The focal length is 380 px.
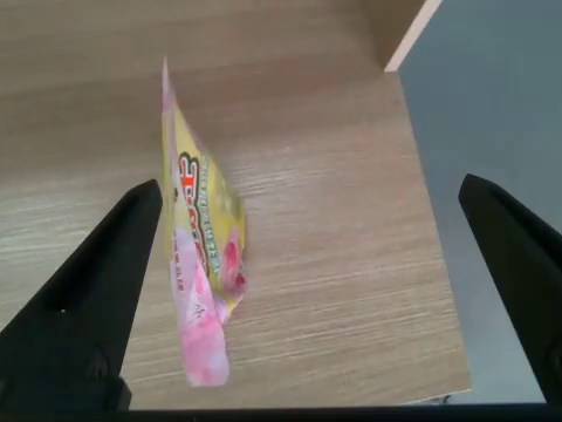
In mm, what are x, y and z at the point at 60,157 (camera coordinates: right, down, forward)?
(-221, -53, 377)

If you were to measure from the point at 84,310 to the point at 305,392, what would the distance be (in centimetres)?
33.9

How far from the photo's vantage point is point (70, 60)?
38.9 cm

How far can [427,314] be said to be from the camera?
39.3 centimetres

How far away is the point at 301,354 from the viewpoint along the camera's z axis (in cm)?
37.4

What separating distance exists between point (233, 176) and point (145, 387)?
0.218m

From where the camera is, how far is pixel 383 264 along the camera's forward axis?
39.6 cm

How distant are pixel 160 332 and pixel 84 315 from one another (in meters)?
0.313

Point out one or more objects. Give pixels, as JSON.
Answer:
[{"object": "pouch", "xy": [203, 245]}]

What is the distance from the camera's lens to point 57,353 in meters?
0.066

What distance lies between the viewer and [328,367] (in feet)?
1.229

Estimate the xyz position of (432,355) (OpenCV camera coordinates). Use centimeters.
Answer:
(15.3, 14.6, 38.7)

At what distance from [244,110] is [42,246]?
239 millimetres

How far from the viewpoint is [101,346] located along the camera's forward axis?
7.9 centimetres

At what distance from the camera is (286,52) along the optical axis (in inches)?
16.33
